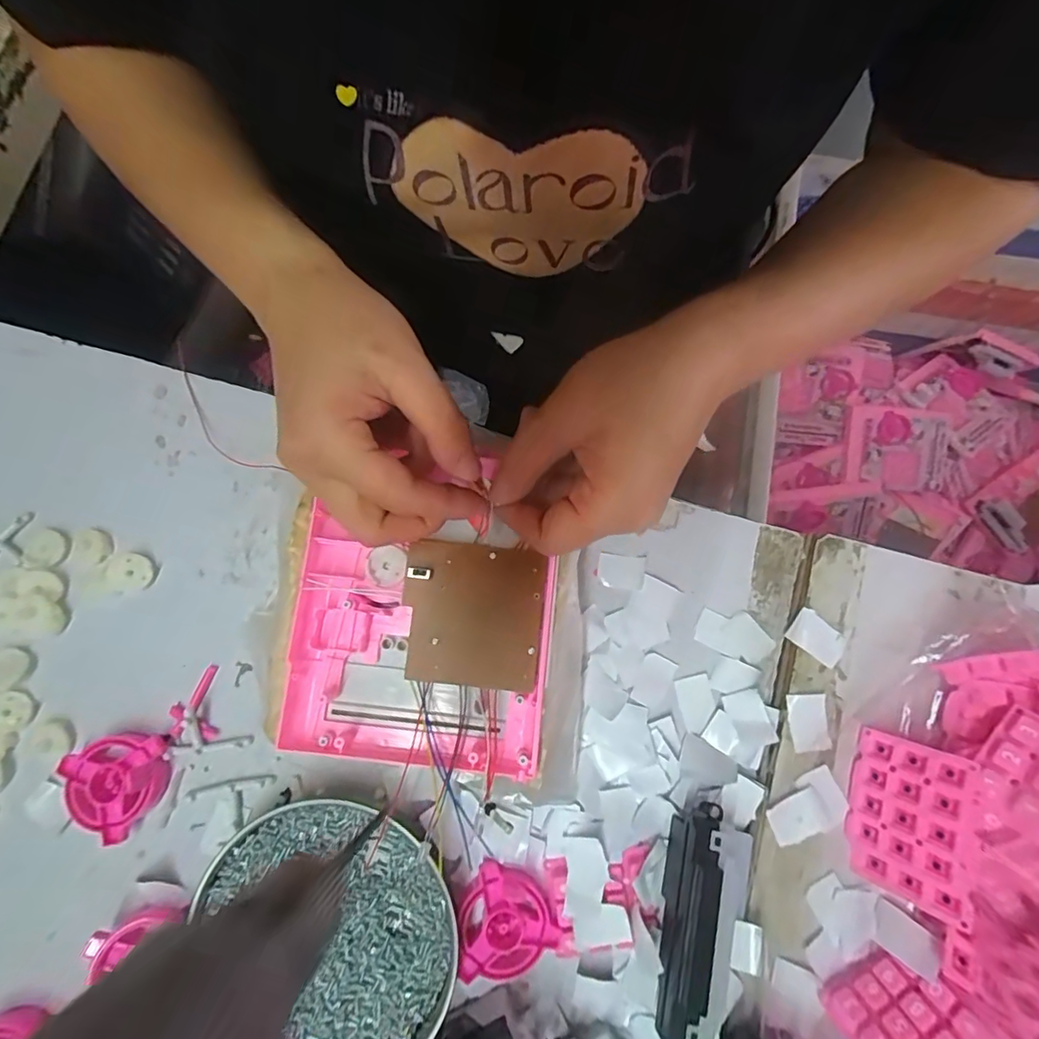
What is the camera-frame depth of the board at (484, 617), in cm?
28.1
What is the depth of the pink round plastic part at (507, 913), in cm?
27.6
